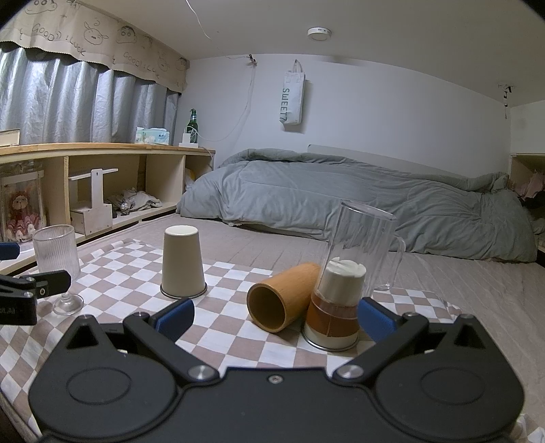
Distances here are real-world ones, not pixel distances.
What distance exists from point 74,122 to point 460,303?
151.3 cm

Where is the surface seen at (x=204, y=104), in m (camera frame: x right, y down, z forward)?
(-0.465, -0.844, 1.410)

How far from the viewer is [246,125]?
1400 millimetres

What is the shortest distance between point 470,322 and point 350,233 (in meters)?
0.222

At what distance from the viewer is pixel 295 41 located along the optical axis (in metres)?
1.073

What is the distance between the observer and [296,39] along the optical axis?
1.049m

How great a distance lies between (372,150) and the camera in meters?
1.308

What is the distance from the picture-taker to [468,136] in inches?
44.79

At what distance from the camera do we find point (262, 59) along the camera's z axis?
127.0 centimetres

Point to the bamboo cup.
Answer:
(281,301)

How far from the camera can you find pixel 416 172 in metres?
1.246

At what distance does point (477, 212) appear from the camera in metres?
1.057

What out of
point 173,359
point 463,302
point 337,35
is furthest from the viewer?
point 337,35

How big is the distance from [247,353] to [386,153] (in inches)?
53.28

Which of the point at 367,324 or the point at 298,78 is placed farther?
the point at 298,78

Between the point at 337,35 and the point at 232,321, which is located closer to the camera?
the point at 232,321

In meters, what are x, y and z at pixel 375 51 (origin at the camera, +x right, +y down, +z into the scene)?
(0.527, -1.001, 1.023)

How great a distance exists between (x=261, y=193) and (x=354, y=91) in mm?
837
